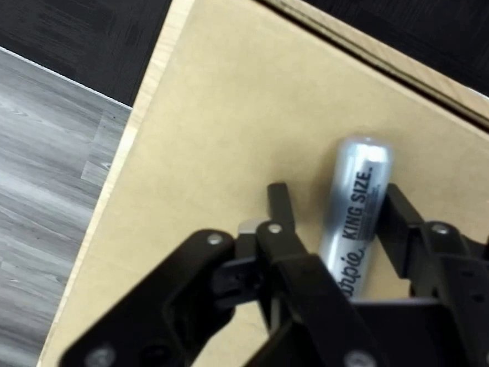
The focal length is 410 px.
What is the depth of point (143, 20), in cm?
105.8
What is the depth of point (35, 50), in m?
1.09
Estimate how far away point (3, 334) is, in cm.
145.8
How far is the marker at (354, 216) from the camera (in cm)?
15.6
